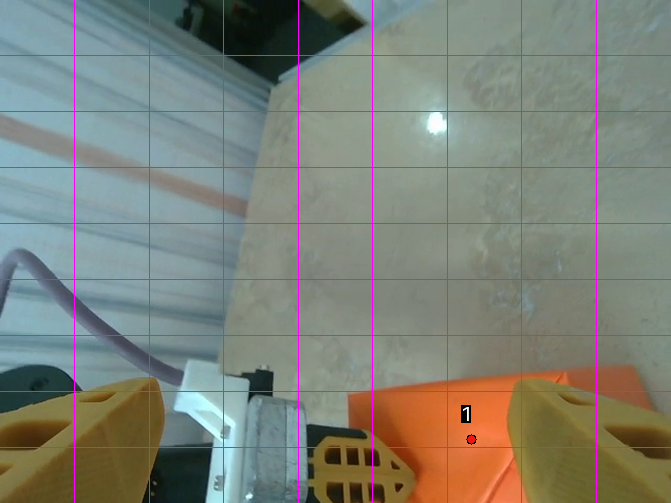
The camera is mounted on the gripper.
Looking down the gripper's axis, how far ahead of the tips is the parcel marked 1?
0.080 metres.

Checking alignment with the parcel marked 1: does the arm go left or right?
Right.

